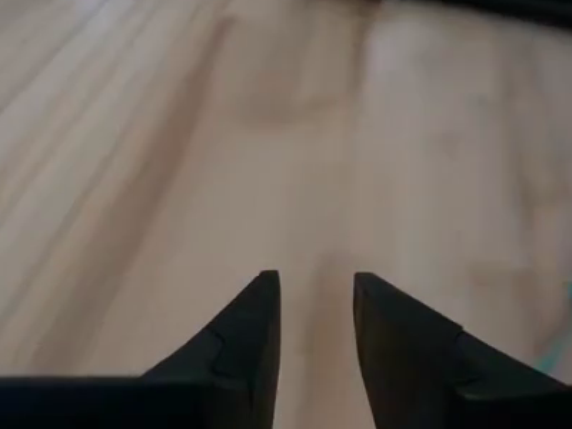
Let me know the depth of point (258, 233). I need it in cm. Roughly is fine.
30 cm

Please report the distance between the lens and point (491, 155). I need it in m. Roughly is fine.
0.37 m

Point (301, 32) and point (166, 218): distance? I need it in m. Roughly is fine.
0.26 m

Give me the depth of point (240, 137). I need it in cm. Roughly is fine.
35 cm

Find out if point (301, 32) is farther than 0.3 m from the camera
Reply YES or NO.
YES

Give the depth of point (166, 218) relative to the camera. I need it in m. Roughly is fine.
0.30 m

